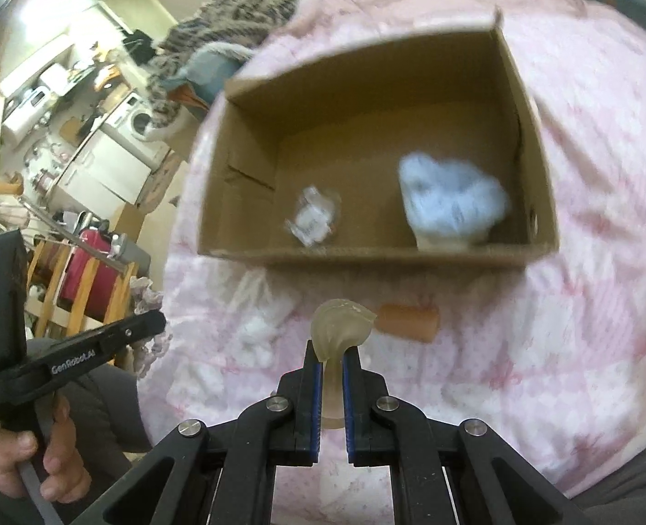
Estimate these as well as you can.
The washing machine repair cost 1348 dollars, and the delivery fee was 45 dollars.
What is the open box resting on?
A pink and white patterned cloth
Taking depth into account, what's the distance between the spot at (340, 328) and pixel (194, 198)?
0.419 m.
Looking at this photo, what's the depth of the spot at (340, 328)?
0.118 m.
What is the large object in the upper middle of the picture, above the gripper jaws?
An open cardboard box
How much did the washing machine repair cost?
The washing machine repair cost 1348 dollars.
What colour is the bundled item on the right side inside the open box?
Light blue
